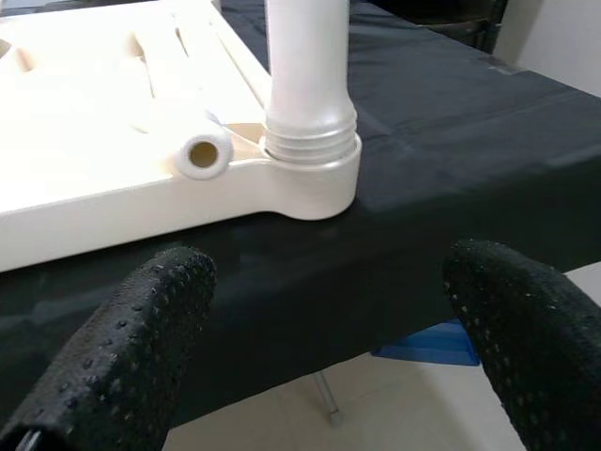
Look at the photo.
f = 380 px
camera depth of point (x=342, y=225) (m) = 0.220
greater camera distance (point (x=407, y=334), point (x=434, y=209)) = point (x=407, y=334)
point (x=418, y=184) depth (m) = 0.238
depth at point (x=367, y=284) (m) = 0.225
